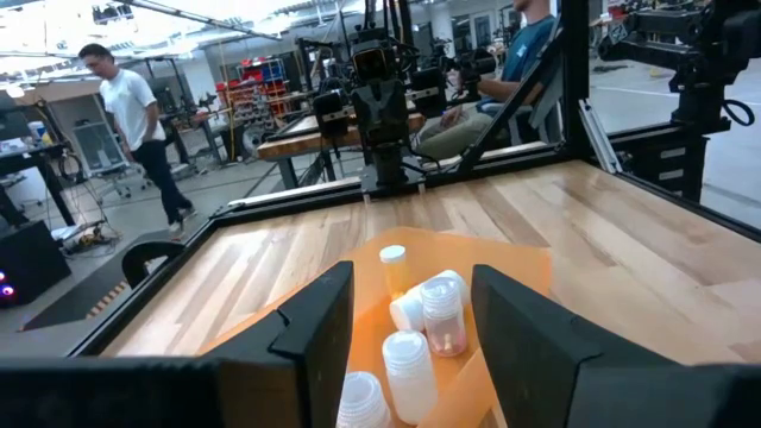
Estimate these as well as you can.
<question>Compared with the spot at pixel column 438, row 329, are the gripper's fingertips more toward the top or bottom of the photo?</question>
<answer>top</answer>
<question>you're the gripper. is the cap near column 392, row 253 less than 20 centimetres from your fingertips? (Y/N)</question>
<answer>N</answer>
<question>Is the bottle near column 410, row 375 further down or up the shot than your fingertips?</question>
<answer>down</answer>
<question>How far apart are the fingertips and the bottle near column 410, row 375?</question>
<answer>18.8 centimetres</answer>
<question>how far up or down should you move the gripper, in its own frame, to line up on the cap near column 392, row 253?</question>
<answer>down 11.8 centimetres</answer>
